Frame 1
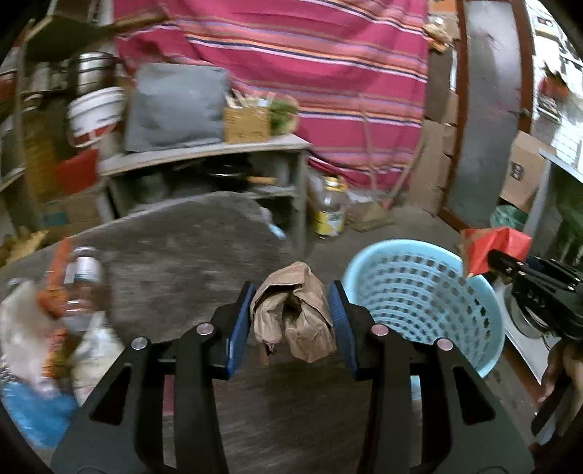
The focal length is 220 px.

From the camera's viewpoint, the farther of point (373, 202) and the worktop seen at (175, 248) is point (373, 202).
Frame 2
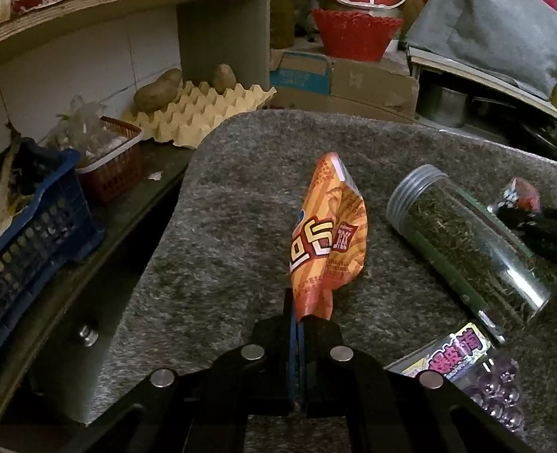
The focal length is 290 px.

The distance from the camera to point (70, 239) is 11.1 inches.
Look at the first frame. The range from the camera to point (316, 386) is 6.2 inches.
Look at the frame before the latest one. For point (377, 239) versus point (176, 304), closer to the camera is point (176, 304).
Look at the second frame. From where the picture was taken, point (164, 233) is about 8.7 inches away.
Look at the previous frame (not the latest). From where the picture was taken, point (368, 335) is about 2.8 inches away.
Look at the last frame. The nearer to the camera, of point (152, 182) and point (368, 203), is point (368, 203).
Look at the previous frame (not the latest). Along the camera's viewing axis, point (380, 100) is 44.6 inches out.
